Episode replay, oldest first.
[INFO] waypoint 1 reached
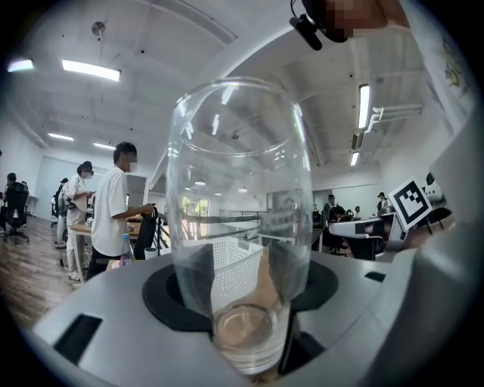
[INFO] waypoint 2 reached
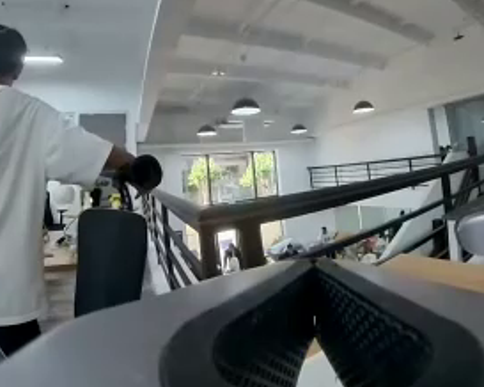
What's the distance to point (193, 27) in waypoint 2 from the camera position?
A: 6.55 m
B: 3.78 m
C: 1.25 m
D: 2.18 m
B
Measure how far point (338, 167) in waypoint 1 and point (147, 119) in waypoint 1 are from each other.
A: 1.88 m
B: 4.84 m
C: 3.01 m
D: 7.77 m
D
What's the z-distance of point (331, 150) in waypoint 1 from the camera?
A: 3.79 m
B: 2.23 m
A
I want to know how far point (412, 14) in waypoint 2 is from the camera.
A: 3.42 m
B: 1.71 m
A
